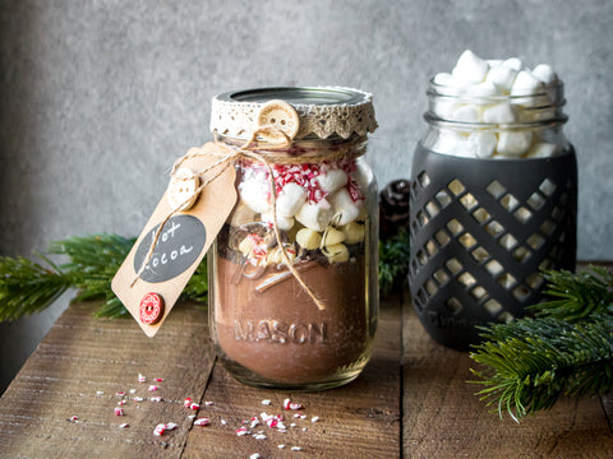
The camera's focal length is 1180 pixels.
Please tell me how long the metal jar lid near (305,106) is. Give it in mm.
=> 70
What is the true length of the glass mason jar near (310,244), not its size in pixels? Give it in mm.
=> 134
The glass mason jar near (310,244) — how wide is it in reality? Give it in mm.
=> 72
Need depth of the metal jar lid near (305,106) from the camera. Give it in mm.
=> 505
